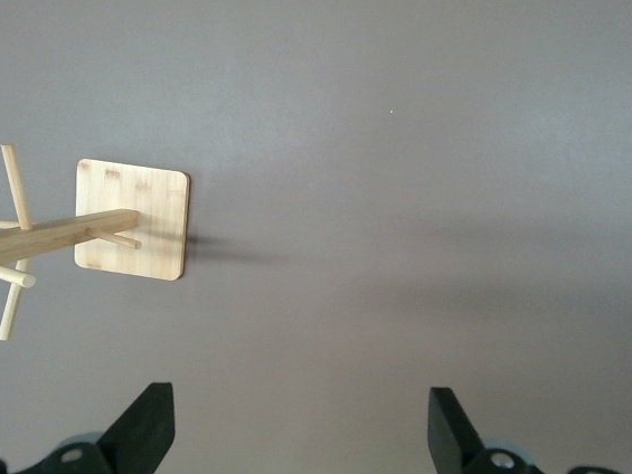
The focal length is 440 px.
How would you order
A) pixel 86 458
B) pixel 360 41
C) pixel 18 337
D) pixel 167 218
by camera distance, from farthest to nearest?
pixel 18 337 > pixel 167 218 > pixel 360 41 > pixel 86 458

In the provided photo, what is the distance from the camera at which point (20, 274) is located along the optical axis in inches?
12.46

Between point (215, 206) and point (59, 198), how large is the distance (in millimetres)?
232

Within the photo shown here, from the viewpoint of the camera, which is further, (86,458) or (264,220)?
(264,220)

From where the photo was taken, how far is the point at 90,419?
69.5 centimetres

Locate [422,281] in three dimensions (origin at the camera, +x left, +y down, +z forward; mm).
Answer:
(-155, 65, 628)

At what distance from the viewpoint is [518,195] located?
0.60m

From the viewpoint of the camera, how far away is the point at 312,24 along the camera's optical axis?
1.931 ft

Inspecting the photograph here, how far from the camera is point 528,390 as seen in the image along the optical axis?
0.64 meters

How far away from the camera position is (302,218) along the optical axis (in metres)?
0.63

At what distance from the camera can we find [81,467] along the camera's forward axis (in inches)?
4.07

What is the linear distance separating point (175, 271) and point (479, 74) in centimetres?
51.0

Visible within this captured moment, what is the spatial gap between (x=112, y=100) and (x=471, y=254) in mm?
556

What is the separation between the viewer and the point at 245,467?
0.69 m

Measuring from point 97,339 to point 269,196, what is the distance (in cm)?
35.1

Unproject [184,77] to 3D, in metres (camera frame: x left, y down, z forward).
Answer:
(0.183, -0.221, 0.610)

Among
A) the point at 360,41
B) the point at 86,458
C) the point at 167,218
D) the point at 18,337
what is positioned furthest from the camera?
the point at 18,337

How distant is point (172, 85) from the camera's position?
61.2 centimetres

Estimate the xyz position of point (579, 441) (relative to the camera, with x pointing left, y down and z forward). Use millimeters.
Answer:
(-409, 317, 647)

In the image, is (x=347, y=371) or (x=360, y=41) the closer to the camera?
(x=360, y=41)

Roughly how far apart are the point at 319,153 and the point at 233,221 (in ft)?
0.52

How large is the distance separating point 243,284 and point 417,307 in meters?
0.26

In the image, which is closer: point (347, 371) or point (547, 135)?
point (547, 135)
